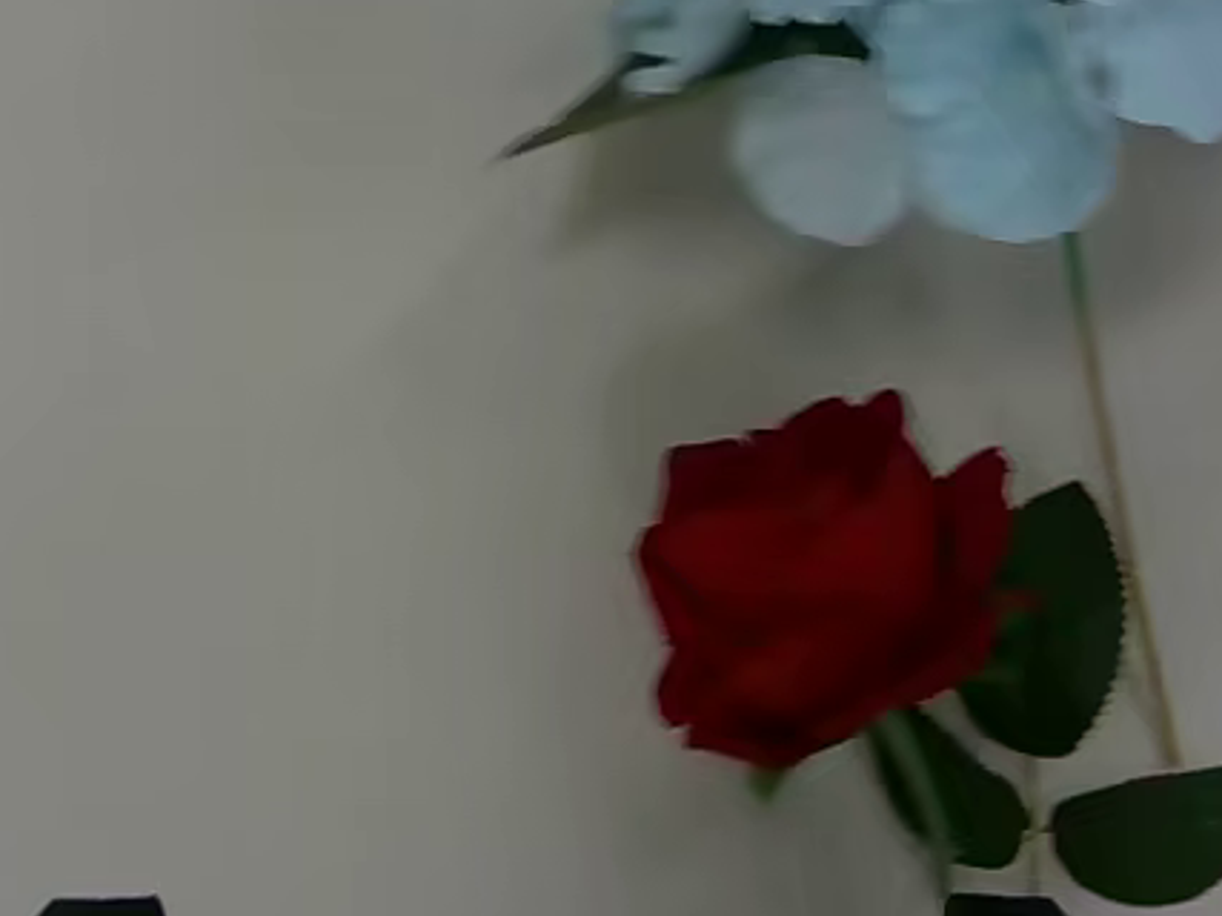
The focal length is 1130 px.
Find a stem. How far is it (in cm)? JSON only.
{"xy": [1074, 261], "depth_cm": 30.1}
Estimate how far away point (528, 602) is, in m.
0.276
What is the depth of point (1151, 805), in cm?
26.4
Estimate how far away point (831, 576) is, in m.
0.228
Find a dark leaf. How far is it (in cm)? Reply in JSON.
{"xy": [1160, 840], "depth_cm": 26.4}
